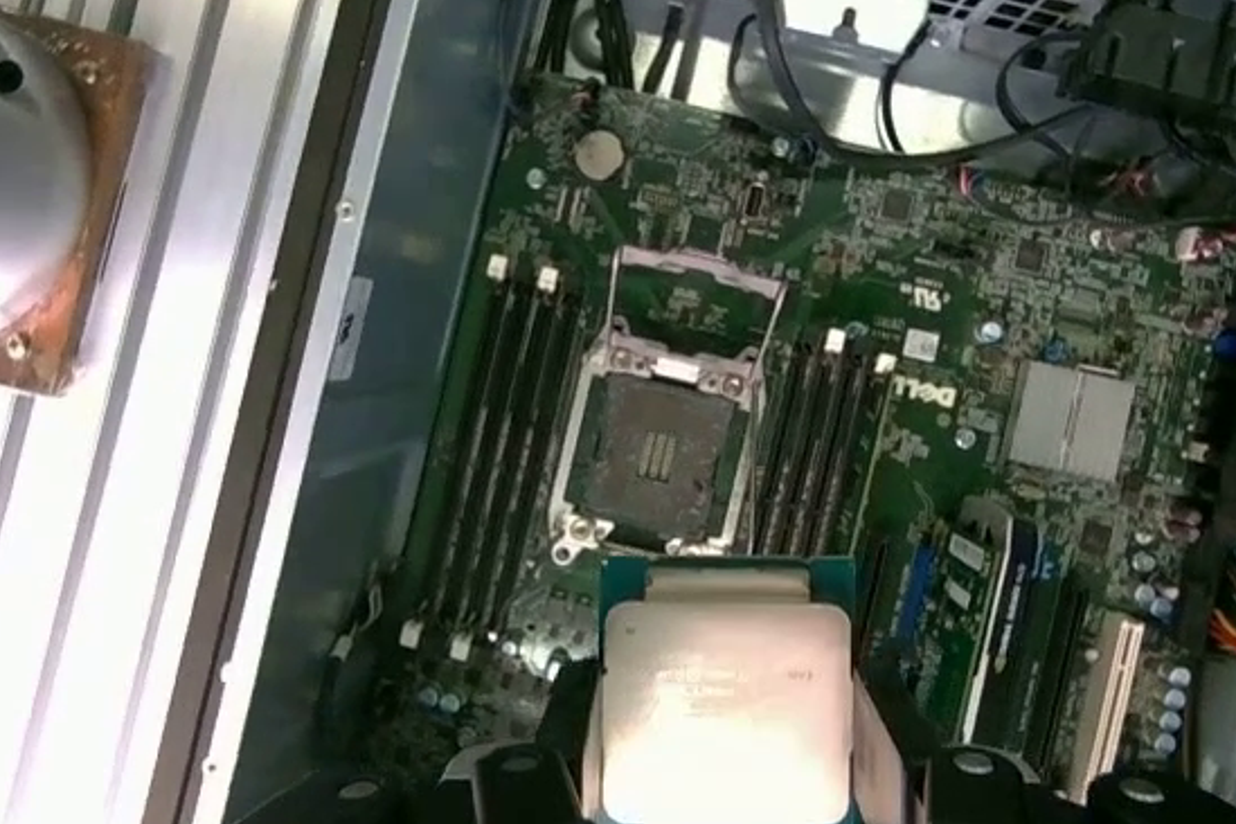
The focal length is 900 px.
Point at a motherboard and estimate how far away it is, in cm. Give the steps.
Position in the image: (732, 343)
Endpoints: (438, 417), (1181, 561)
Size in pixels = √((1181 - 438)² + (561 - 417)²) = 757 px
Real size ≈ 30.8 cm
Depth = focal length · real size / size in pixels = 900 · 30.8 / 757 = 36.6 cm
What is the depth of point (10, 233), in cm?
34.8
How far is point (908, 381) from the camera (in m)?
0.364
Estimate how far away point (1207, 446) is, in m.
0.354
